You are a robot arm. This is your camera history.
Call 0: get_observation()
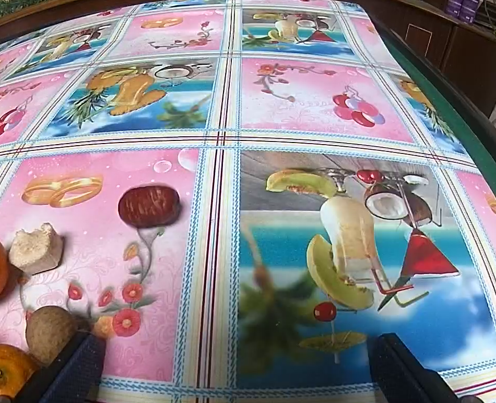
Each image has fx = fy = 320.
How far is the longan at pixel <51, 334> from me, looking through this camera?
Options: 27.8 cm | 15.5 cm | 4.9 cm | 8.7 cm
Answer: 8.7 cm
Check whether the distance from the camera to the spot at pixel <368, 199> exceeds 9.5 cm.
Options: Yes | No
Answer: Yes
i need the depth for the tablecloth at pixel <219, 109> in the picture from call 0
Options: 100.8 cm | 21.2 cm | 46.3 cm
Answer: 21.2 cm
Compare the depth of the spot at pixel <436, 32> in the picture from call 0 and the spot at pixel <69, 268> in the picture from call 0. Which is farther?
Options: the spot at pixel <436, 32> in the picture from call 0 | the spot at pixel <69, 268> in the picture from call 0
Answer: the spot at pixel <436, 32> in the picture from call 0
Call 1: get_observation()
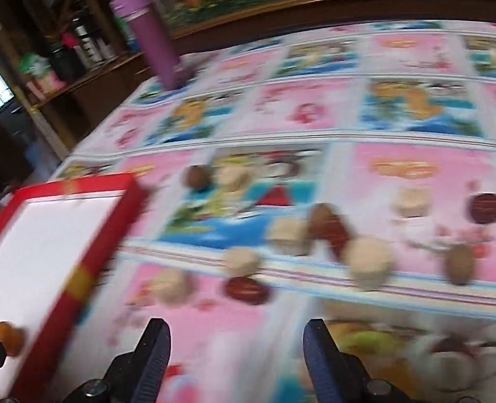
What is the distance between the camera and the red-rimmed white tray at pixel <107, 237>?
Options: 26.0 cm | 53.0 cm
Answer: 26.0 cm
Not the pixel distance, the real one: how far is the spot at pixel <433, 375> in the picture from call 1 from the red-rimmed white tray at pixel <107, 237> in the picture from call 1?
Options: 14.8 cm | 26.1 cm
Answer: 26.1 cm
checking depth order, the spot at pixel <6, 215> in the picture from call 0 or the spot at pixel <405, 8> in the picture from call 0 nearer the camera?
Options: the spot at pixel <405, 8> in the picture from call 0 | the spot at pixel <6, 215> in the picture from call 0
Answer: the spot at pixel <6, 215> in the picture from call 0
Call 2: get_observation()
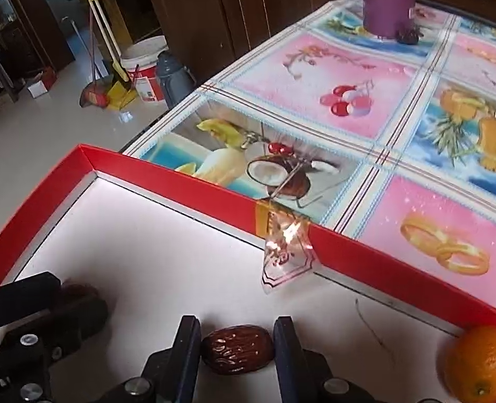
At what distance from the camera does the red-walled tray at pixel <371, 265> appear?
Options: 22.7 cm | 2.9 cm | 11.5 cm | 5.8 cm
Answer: 11.5 cm
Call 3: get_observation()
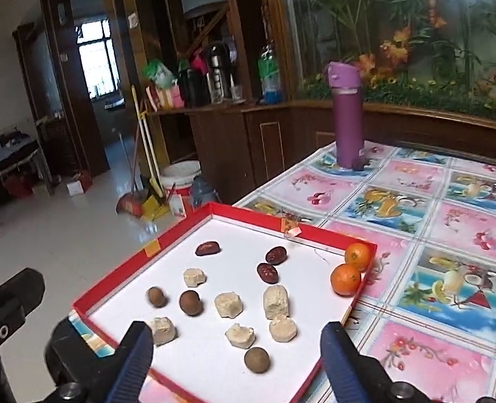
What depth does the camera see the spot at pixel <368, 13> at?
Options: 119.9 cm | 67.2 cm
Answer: 119.9 cm
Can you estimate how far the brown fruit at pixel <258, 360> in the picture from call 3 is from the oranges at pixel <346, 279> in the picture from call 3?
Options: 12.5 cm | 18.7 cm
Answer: 12.5 cm
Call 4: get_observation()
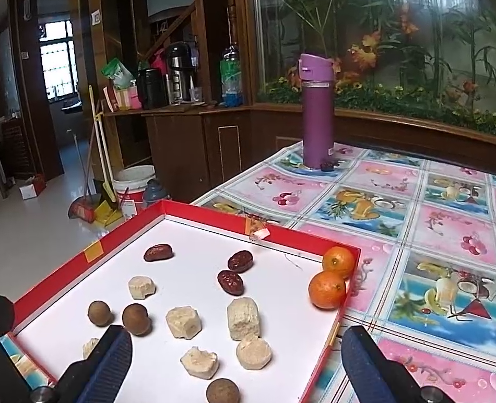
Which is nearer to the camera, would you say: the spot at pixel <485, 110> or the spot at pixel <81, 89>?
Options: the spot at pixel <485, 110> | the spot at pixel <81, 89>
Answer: the spot at pixel <485, 110>
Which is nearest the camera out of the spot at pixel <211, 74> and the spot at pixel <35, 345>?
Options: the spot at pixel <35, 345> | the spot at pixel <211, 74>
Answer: the spot at pixel <35, 345>
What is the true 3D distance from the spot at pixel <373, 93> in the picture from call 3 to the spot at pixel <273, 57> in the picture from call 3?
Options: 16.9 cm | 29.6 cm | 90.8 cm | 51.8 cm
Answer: 51.8 cm
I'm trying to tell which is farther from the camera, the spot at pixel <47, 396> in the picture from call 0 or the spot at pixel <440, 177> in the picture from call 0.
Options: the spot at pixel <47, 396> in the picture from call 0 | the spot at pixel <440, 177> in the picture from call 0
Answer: the spot at pixel <440, 177> in the picture from call 0
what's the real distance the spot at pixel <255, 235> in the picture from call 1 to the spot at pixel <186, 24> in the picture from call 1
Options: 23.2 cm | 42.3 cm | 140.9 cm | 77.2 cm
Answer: 140.9 cm
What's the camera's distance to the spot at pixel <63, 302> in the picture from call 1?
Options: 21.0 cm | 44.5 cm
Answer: 21.0 cm
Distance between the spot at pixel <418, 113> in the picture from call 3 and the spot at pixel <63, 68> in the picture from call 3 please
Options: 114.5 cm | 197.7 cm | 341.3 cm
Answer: 341.3 cm
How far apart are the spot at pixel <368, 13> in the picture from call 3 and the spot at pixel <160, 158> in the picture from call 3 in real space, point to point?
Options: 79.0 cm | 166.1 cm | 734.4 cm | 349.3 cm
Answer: 166.1 cm
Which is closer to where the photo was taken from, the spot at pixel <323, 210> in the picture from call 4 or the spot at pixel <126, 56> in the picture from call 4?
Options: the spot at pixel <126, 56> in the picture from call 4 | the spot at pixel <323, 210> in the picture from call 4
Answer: the spot at pixel <323, 210> in the picture from call 4
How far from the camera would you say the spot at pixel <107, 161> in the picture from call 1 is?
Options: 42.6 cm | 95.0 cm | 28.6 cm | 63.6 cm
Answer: 42.6 cm
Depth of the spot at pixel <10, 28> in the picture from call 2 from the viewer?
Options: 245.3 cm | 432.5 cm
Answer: 245.3 cm
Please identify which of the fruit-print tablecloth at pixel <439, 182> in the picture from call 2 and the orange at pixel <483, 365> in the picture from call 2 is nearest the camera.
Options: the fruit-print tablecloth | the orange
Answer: the orange
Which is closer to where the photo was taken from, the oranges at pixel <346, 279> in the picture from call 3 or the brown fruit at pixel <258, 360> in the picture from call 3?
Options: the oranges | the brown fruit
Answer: the brown fruit
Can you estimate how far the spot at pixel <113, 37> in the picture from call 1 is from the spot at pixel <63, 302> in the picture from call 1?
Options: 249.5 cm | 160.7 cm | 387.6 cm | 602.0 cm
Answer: 160.7 cm
